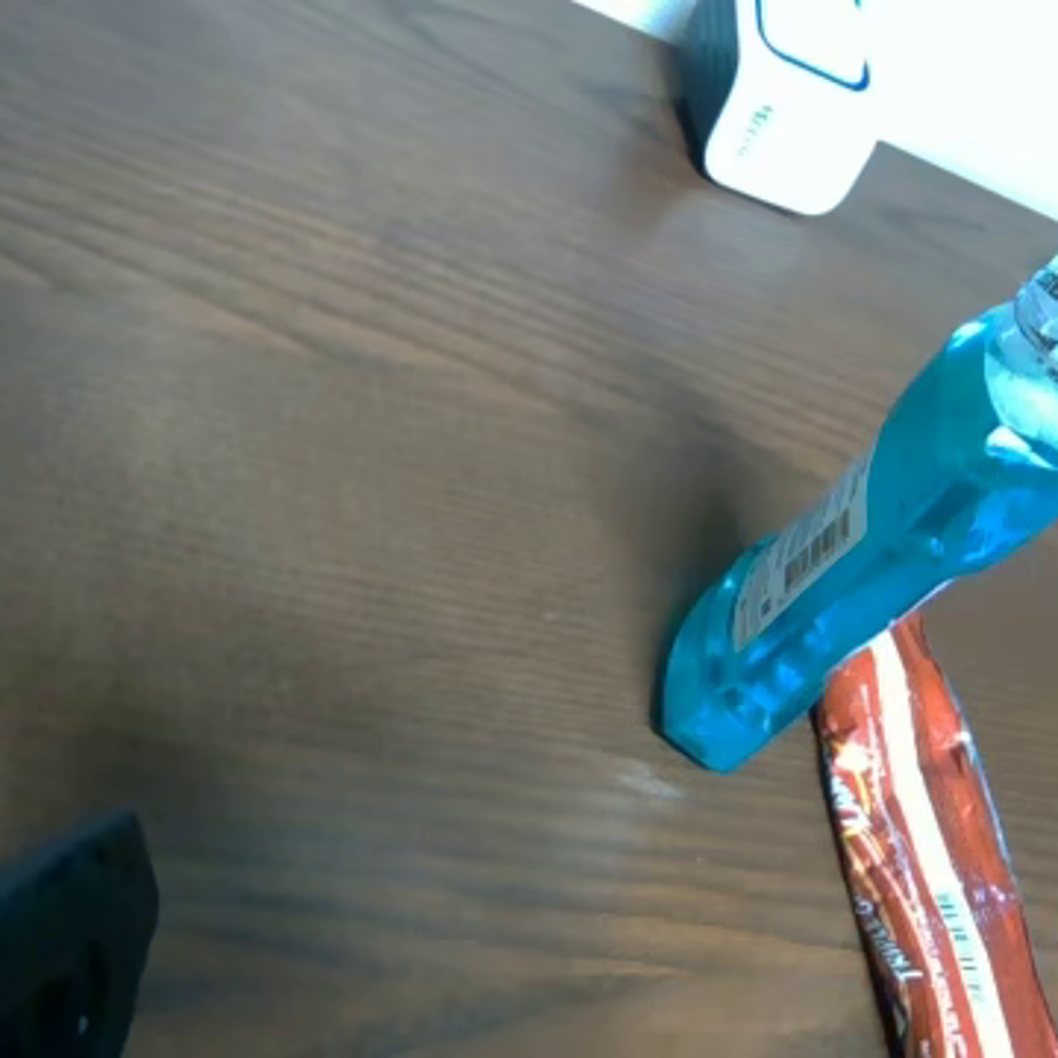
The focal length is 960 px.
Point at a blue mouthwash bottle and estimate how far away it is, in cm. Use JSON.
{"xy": [965, 480], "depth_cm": 19.7}
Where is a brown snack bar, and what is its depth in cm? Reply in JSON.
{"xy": [912, 806], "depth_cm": 27.8}
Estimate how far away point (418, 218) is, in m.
0.364
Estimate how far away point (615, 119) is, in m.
0.488
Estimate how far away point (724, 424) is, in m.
0.375
